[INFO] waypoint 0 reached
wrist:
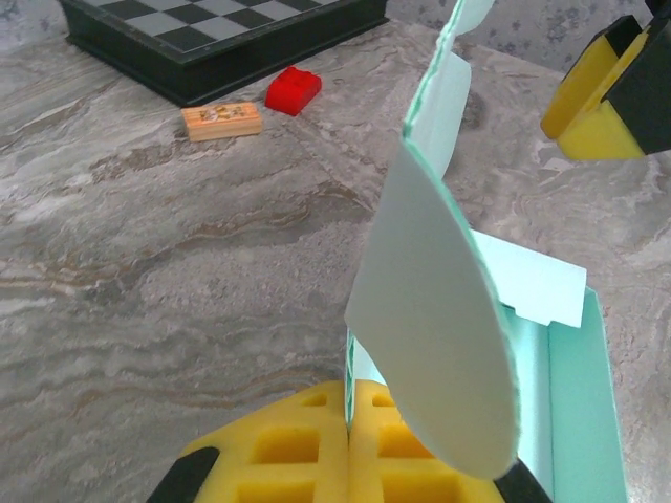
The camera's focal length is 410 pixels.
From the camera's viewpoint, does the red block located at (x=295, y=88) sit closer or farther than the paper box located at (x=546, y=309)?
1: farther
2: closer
1
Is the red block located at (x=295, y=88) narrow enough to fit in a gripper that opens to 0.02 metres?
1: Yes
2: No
2
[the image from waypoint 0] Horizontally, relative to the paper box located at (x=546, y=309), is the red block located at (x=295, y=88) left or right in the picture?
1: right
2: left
2
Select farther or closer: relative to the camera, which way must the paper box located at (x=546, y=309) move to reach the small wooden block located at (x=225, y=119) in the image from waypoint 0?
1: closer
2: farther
2
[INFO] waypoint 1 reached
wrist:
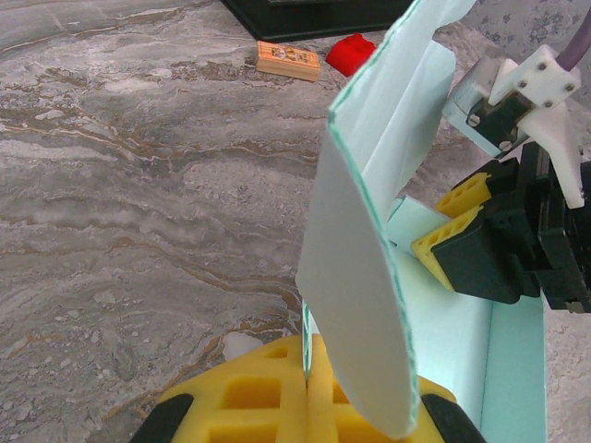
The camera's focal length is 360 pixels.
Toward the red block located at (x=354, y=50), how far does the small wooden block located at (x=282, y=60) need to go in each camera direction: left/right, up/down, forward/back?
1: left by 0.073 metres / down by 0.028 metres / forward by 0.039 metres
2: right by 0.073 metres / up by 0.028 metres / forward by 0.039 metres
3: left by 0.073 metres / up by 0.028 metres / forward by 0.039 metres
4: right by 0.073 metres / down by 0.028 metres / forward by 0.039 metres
2
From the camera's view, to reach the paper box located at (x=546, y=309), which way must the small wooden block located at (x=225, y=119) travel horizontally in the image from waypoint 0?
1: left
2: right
2
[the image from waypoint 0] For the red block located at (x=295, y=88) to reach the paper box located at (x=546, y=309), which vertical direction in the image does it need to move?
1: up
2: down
2
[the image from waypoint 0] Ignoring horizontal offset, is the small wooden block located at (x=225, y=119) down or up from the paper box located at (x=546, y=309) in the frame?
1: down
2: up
2
